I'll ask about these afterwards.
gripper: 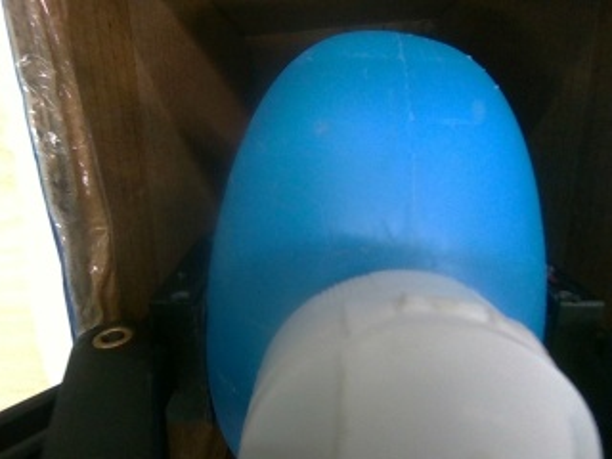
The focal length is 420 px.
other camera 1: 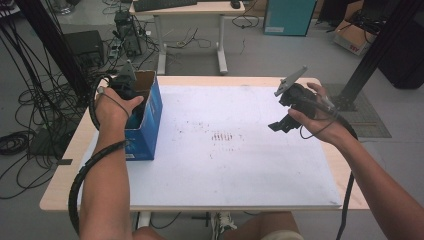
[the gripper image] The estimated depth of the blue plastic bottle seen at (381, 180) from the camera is 6.9 cm.
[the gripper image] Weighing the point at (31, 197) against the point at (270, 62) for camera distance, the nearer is the point at (270, 62).
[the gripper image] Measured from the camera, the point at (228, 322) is 7.6 cm away.
